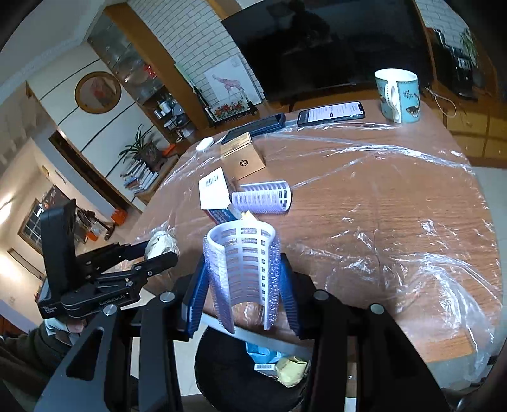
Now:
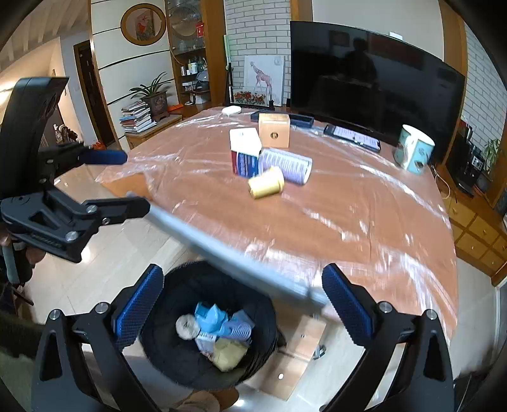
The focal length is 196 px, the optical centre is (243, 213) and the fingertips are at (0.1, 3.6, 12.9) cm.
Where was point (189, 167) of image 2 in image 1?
[182, 233]
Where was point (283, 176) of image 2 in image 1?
[260, 215]
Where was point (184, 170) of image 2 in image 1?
[180, 238]
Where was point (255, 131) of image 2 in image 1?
[221, 172]
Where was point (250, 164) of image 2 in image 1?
[225, 216]
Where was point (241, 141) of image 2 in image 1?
[209, 193]
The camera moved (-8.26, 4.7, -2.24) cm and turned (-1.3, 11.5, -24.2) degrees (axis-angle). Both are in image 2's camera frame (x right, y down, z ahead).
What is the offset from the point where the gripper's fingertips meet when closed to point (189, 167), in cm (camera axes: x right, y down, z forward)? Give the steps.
Same point in image 1: (182, 233)
Lens distortion: small
With the camera's turn undone = (182, 233) rotated by (1.3, -11.5, 24.2) degrees = (134, 192)
Shift in x = 134 - 189 = -55 px
Pixels from centre = 134 - 243 = -109 px
Depth = (focal length × move right - pixels from centre × move ahead) / shift = (196 × (-8.26) - (-109) × (-2.24)) / (-55) = (-1618.96 - 244.16) / (-55) = -1863.12 / (-55) = 33.9 cm
Right of the camera ≈ -9.8 cm
Down from the camera ≈ -8.3 cm
Offset = (right, down, depth) - fingertips = (-9.8, -8.3, 33.9) - (0.1, 3.6, 12.9) = (-9.9, -11.9, 21.0) cm
Is that point where the fingertips would close? no
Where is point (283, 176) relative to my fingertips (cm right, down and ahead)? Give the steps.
Same point in image 1: (260, 215)
Lens distortion: small
With the camera's turn undone = (260, 215) rotated by (1.3, -11.5, 24.2) degrees = (220, 209)
Shift in x = 220 - 283 = -63 px
Pixels from centre = 220 - 243 = -23 px
Depth = (focal length × move right - pixels from centre × move ahead) / shift = (196 × (-8.26) - (-23) × (-2.24)) / (-63) = (-1618.96 - 51.52) / (-63) = -1670.48 / (-63) = 26.5 cm
Right of the camera ≈ 5.6 cm
Down from the camera ≈ -5.2 cm
Offset = (right, down, depth) - fingertips = (5.6, -5.2, 26.5) - (0.1, 3.6, 12.9) = (5.5, -8.8, 13.6) cm
Is that point where the fingertips would close? no
